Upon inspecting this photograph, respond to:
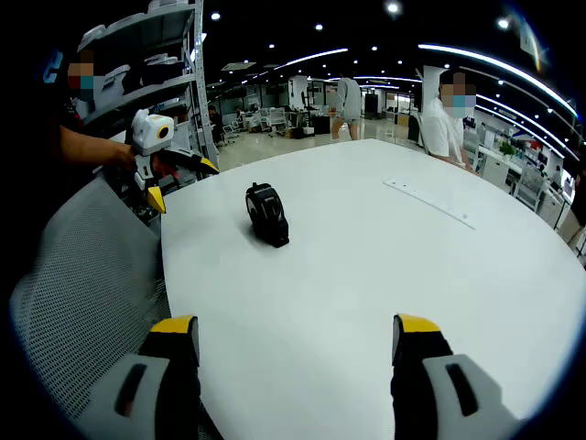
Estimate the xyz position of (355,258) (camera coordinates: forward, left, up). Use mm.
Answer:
(291, -92, -50)

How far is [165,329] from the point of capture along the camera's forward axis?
0.08 m

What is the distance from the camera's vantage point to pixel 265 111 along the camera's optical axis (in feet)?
15.59

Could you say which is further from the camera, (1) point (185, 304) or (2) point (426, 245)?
(2) point (426, 245)

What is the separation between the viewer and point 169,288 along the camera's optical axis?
252mm

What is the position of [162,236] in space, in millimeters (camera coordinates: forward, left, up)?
(367, 308, -22)

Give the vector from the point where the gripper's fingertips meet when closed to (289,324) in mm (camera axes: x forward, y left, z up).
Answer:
(86, 13, -55)

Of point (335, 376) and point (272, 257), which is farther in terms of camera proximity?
point (272, 257)

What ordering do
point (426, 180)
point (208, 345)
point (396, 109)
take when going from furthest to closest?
1. point (396, 109)
2. point (426, 180)
3. point (208, 345)

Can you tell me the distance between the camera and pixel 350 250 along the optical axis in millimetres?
306

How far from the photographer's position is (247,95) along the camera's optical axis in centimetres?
501.9

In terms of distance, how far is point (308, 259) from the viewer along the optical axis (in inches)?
11.63

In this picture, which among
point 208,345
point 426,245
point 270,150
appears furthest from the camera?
point 270,150

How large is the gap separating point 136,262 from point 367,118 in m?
6.59

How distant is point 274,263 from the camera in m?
0.29

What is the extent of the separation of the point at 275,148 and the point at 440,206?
3.67 meters

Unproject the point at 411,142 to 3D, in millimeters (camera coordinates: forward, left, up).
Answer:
(3878, -2839, 2074)

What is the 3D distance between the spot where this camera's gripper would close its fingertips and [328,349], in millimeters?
98

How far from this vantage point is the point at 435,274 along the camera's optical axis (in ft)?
0.80

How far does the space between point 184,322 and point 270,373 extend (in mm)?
128

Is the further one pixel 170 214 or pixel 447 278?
pixel 170 214

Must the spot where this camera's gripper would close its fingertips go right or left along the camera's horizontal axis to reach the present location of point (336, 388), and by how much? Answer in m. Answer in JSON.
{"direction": "right", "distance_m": 0.036}

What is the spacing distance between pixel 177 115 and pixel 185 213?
1032 mm

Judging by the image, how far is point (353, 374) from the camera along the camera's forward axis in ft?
0.50

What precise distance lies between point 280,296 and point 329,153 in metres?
0.67

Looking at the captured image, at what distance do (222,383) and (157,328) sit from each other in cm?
13.1

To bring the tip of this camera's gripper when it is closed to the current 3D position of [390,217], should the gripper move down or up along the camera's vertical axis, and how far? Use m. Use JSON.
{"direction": "up", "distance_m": 0.080}
